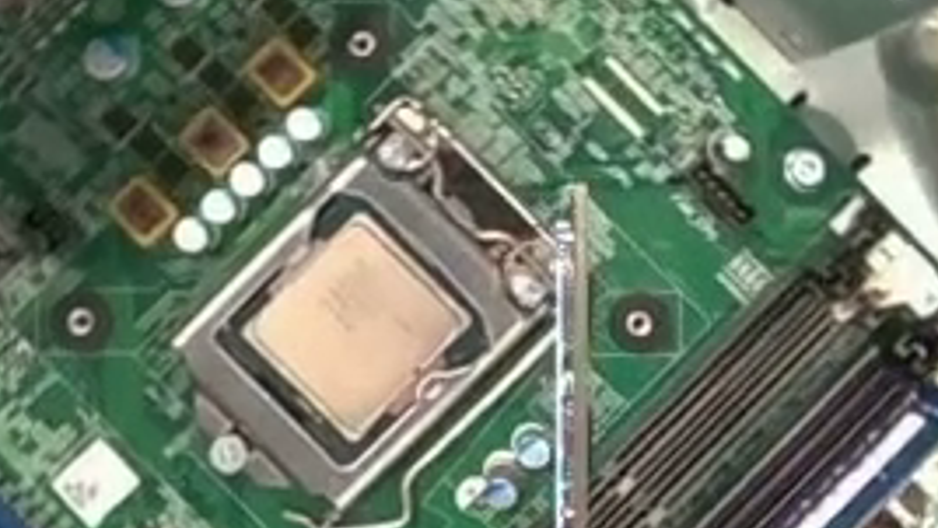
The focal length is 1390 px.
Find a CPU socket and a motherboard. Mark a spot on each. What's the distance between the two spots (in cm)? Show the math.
CPU socket: at (390, 305), depth: about 25.9 cm
Motherboard: at (47, 473), depth: about 26.3 cm
Offset in the image plane: about 7.3 cm
Depth offset = 26.3 - 25.9 = 0.4 cm
Straight-line distance = sqrt(offset in the image plane^2 + depth offset^2) = sqrt(7.3^2 + 0.4^2) = 7.3 cm
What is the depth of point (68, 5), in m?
0.265
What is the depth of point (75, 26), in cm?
26.5
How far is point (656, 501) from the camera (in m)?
0.262
